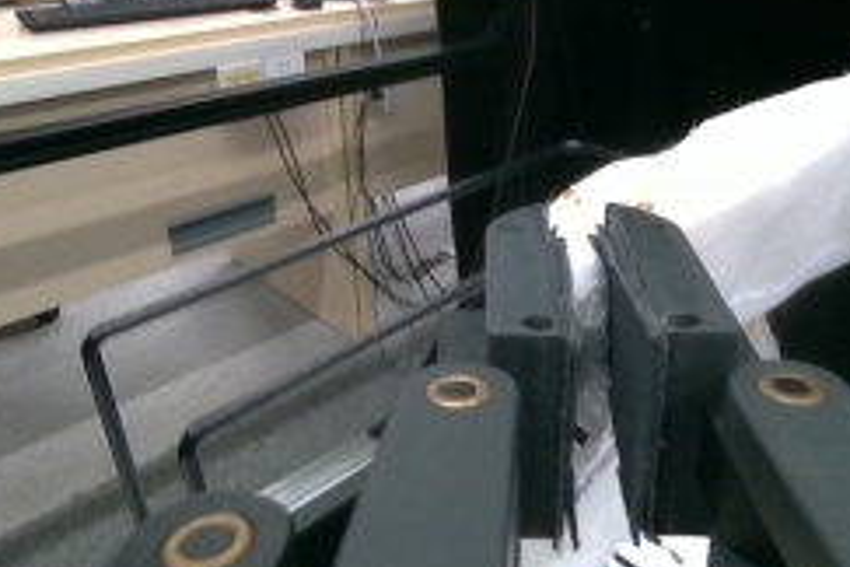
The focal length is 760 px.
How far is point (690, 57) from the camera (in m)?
1.33
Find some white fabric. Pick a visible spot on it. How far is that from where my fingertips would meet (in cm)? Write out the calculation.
Where the fingertips would meet: at (562, 278), depth ≈ 11.4 cm
White fabric: at (781, 183), depth ≈ 13.0 cm
Ahead = object depth - fingertip depth = 13.0 - 11.4 = 1.6 cm
Right of the fingertips ≈ 3.9 cm
Down from the fingertips ≈ -1.5 cm
Straight-line distance = √(ahead² + right² + down²) = √(1.6² + 3.9² + (-1.5)²) = 4.5 cm
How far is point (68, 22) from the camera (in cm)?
127.6
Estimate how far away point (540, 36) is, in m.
1.33
